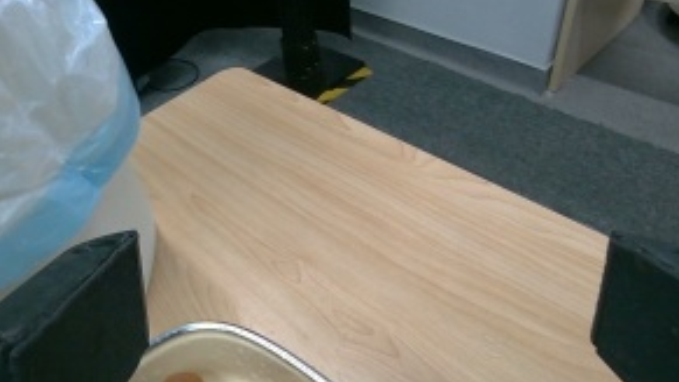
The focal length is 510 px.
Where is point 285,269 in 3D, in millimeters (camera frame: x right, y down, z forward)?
(-44, 64, 412)

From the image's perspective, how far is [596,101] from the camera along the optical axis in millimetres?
1518

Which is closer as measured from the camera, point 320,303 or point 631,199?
point 320,303

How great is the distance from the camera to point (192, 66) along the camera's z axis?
1754mm

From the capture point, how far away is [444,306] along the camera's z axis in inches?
14.71

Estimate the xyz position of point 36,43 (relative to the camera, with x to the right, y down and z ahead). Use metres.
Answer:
(-0.149, -0.073, 0.247)

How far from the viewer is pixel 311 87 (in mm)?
1725

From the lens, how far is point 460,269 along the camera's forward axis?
0.397 m

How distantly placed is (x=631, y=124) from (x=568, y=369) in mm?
1314

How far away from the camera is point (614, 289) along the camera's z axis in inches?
3.38

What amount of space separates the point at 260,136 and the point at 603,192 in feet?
3.378

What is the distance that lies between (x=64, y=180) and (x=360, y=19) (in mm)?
1797

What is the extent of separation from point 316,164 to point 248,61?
134.4 cm

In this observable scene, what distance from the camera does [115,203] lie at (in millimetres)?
351

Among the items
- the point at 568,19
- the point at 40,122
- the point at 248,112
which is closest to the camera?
the point at 40,122

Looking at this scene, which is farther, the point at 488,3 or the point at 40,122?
the point at 488,3

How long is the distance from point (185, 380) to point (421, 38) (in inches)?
67.51

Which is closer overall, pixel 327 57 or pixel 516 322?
pixel 516 322

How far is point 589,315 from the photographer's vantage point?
357 mm

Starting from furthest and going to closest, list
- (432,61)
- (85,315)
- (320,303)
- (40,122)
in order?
(432,61) → (320,303) → (40,122) → (85,315)

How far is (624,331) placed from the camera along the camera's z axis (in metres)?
0.084

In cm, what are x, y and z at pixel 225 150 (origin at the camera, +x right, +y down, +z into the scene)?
(-12.1, -4.2, 53.3)

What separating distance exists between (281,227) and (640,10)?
1925 millimetres
